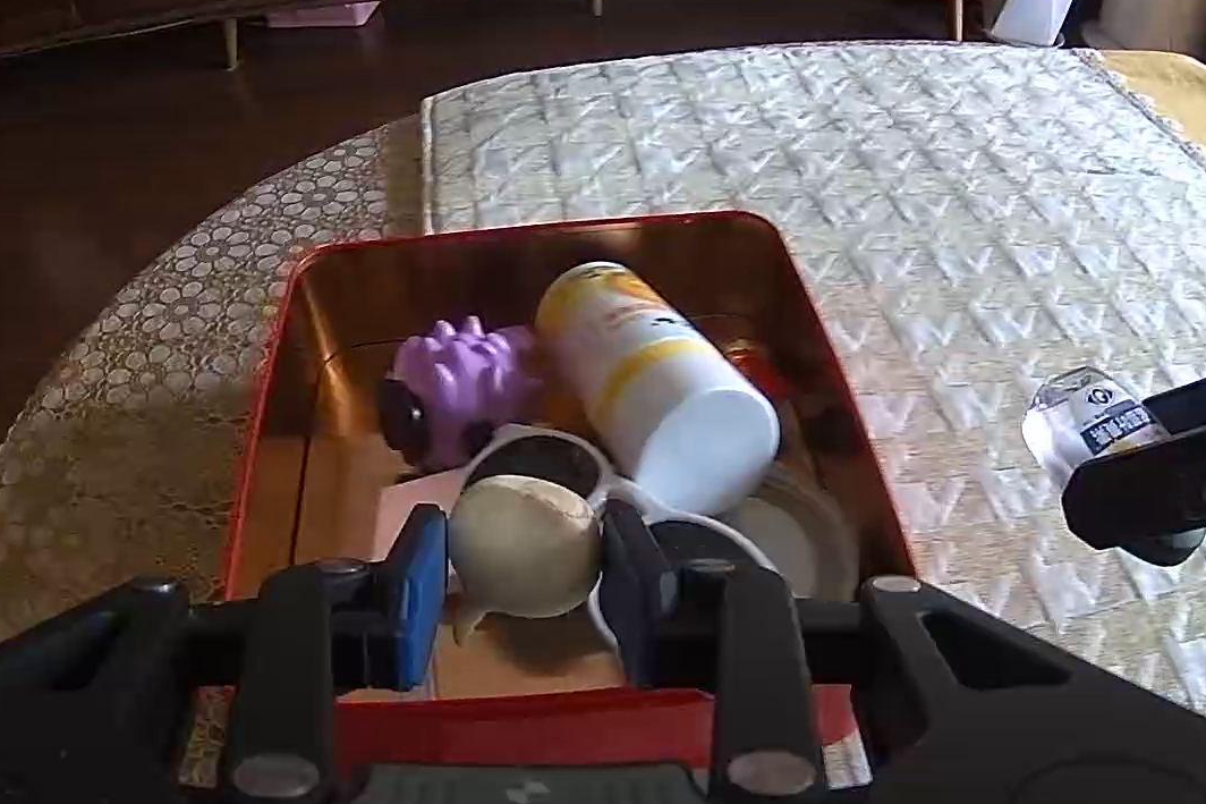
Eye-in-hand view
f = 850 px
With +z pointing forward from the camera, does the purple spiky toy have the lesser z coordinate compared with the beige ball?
no

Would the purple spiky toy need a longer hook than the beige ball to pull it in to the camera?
yes

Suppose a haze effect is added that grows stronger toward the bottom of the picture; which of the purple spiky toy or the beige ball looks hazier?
the beige ball

